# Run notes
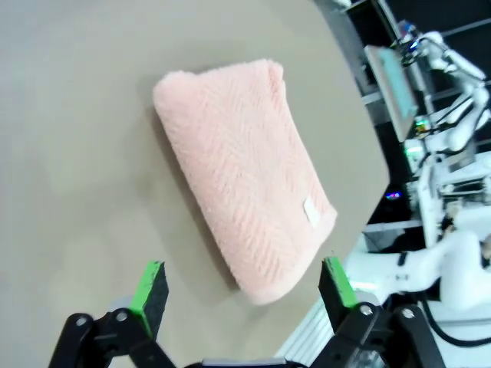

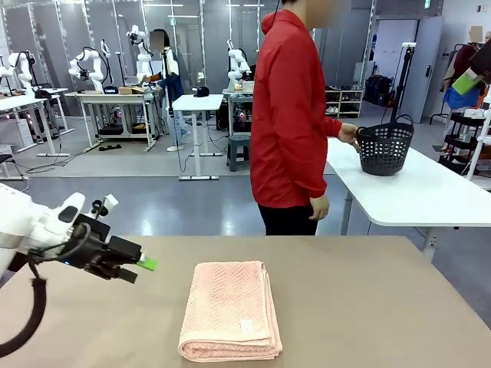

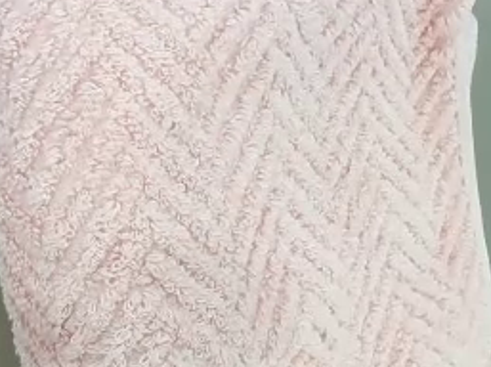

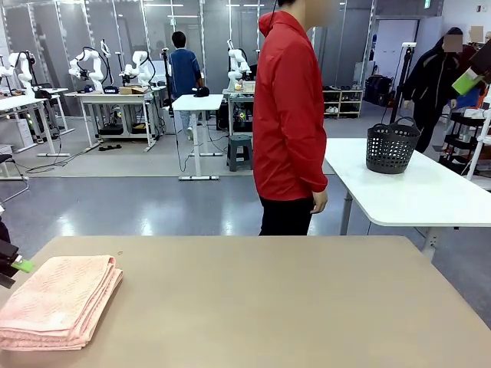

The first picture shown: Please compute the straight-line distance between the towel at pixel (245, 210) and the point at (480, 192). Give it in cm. ~465.5 cm.
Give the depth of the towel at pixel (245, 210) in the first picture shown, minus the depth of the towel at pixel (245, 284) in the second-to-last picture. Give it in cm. 8.8 cm.
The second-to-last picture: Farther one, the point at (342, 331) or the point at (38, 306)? The point at (342, 331).
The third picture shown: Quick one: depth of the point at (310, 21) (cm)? ~21.0 cm.
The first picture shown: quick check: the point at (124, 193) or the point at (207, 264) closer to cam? The point at (124, 193).
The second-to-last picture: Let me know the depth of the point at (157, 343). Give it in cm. ~18.3 cm.
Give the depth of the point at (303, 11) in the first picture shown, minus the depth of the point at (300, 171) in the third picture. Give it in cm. 40.9 cm.
